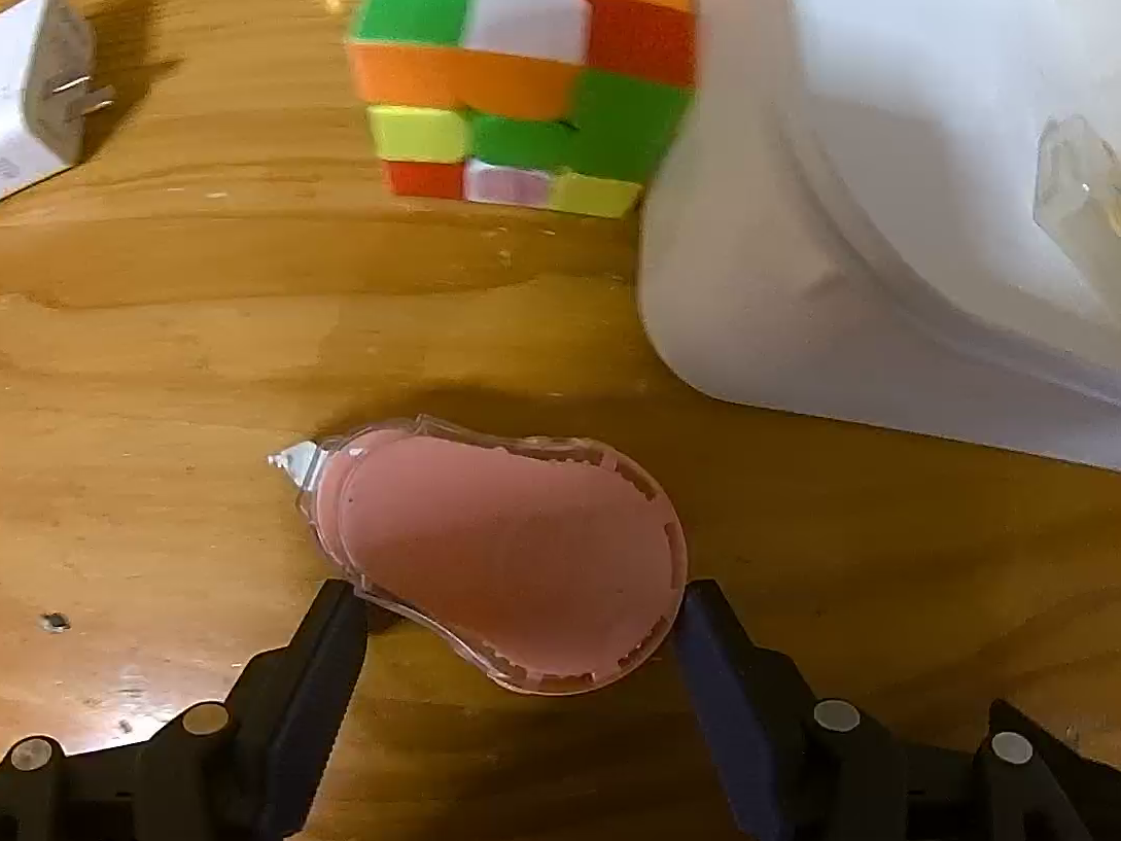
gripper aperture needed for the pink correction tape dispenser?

Around 4 cm.

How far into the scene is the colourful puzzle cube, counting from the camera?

Around 8 cm.

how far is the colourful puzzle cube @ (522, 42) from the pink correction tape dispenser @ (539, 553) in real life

Around 9 cm.

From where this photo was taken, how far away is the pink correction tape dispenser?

Around 11 cm.

